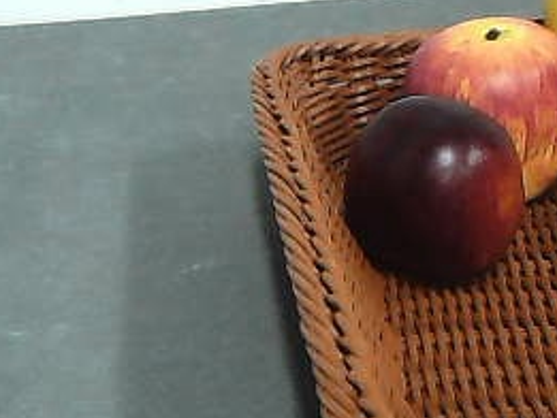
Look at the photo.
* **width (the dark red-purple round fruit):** 62 mm.
